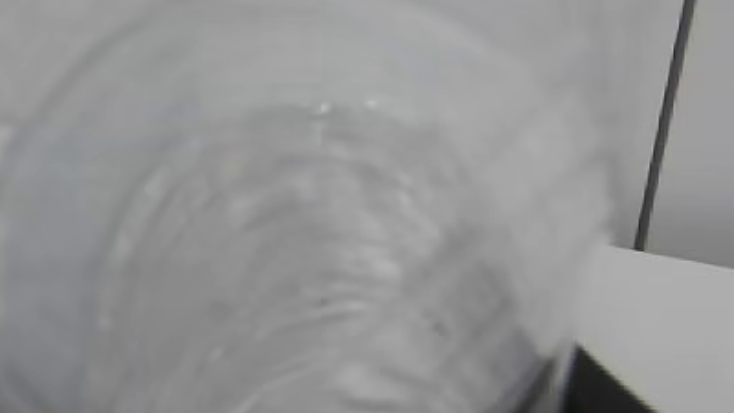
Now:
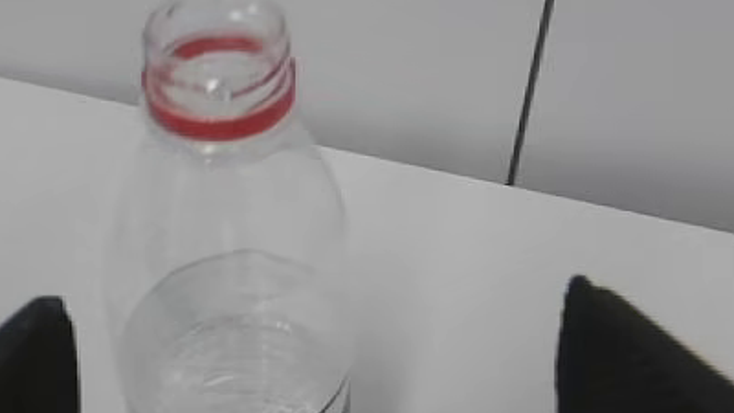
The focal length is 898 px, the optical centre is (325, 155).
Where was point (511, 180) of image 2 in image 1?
[639, 244]
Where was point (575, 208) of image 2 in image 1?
out of view
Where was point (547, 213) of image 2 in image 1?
[696, 291]
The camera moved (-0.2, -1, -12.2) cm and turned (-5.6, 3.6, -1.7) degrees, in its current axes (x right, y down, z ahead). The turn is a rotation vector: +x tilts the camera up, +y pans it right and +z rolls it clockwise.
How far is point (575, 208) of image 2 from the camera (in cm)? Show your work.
Match in image 1: out of view, so can't triangulate
Depth ≈ 46.0 cm
